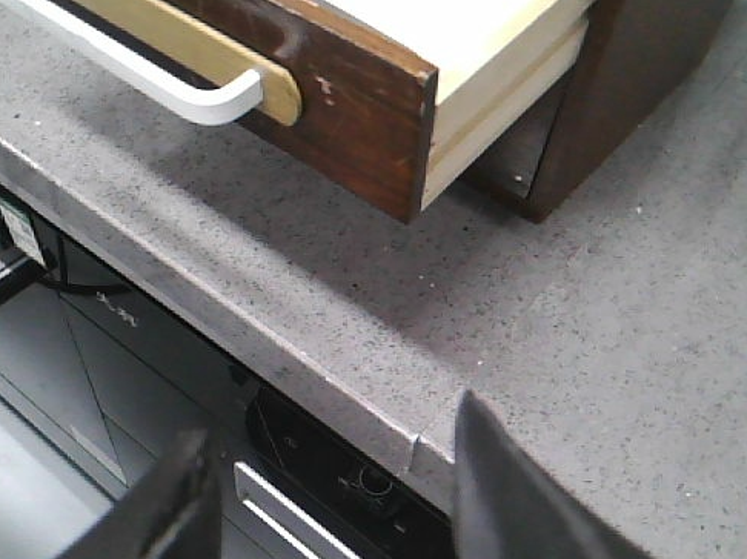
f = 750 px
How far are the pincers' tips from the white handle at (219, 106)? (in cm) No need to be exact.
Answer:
22 cm
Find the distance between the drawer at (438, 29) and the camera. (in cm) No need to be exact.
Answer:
40 cm
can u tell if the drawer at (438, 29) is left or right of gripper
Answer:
right
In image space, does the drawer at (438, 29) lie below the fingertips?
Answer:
no
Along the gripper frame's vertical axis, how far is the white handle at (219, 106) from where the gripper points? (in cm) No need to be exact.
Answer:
3 cm up
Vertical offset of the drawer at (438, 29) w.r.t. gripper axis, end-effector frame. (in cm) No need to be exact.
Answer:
5 cm up
